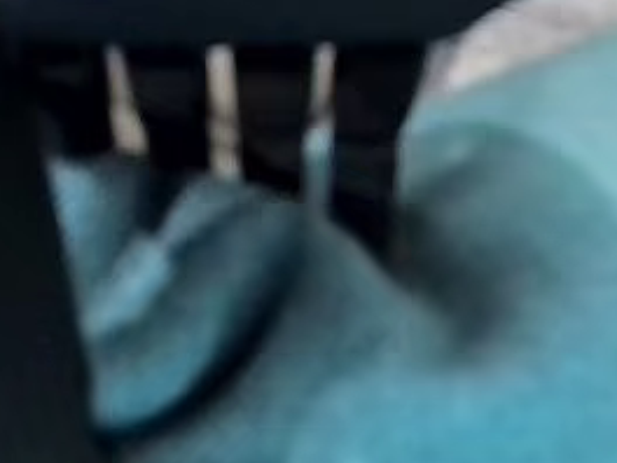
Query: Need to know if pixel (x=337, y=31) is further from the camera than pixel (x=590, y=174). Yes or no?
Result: No.
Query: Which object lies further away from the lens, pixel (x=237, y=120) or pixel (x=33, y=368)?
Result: Pixel (x=237, y=120) is further away.
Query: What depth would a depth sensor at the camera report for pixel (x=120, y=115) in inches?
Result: It's roughly 4.2 inches from the lens.
